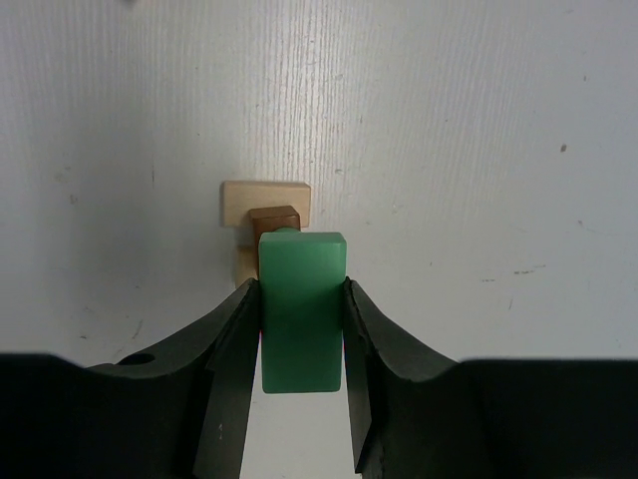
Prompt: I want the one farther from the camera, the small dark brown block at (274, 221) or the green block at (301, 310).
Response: the small dark brown block

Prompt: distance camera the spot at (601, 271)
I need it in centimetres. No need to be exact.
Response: roughly 37 centimetres

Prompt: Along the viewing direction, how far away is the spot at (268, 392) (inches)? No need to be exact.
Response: roughly 6 inches

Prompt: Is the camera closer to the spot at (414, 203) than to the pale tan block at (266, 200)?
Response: no

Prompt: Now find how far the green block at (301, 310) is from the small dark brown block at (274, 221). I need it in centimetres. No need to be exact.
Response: roughly 11 centimetres

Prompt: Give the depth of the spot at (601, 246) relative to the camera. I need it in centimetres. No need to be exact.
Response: roughly 37 centimetres

